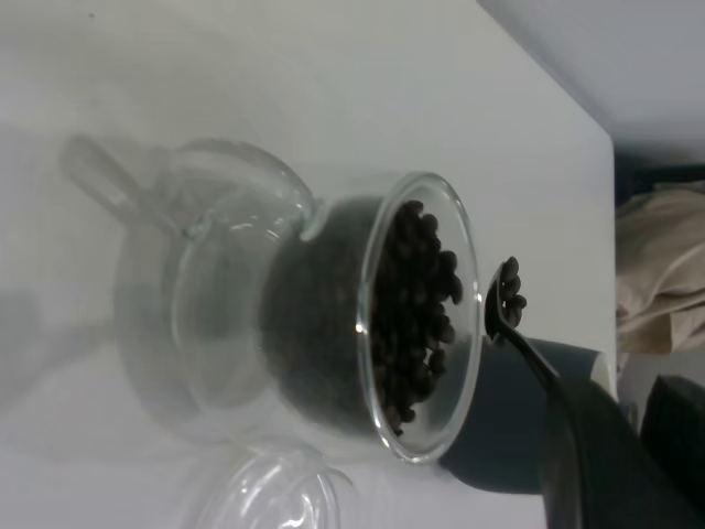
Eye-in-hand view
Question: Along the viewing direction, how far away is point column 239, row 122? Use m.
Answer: It's 0.259 m away.

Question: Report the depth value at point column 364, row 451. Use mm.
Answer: Roughly 337 mm from the viewpoint.

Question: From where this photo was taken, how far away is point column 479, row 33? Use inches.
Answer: About 18.9 in from the camera.

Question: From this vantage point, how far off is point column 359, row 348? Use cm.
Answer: Somewhere near 17.6 cm.

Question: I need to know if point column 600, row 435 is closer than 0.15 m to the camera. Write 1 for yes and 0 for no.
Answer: 1

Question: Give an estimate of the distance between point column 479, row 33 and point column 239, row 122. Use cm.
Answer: Around 28.0 cm, point to point.

